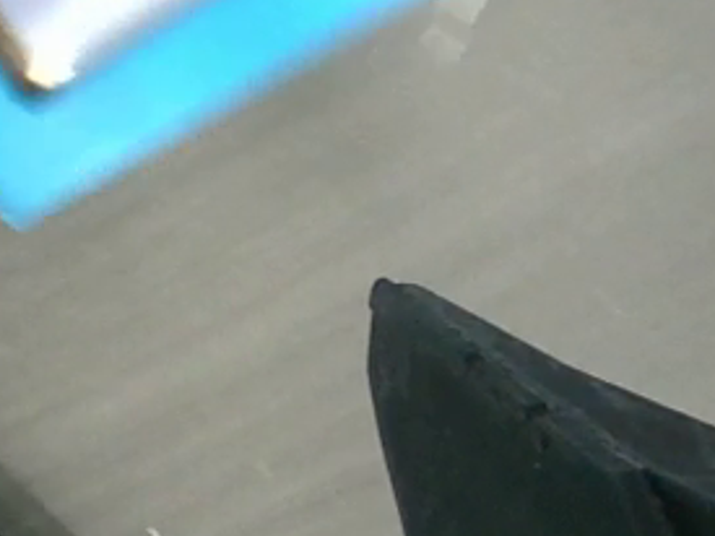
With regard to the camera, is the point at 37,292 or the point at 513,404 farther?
the point at 37,292

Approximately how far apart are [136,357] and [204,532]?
5.7 centimetres

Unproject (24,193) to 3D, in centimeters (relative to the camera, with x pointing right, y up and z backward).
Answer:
(-7.0, 1.5, -23.1)

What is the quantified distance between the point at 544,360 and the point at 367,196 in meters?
0.144

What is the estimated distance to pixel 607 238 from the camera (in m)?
0.270

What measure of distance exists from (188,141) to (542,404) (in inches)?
6.23

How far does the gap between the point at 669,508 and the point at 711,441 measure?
1.8 cm

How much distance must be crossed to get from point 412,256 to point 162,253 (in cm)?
5.7

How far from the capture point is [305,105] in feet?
0.815

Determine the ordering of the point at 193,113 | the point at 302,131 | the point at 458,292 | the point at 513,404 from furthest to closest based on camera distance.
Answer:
the point at 458,292 → the point at 302,131 → the point at 193,113 → the point at 513,404

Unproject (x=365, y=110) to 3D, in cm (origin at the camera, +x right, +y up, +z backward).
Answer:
(0.1, 3.4, -25.0)

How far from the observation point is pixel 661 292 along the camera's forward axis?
0.278 metres

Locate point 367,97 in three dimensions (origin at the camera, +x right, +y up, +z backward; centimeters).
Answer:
(0.2, 3.7, -24.9)

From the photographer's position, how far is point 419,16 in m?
0.241

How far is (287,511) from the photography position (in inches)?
11.94

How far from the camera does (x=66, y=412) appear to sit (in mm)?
284

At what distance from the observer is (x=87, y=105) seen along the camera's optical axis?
0.225 meters

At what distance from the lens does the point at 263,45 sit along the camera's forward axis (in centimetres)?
22.2

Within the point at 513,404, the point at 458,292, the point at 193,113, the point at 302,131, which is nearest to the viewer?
the point at 513,404

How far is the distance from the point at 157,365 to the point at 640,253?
0.113 meters

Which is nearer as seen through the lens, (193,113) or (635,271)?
(193,113)

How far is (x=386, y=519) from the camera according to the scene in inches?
12.05

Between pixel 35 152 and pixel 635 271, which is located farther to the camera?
pixel 635 271
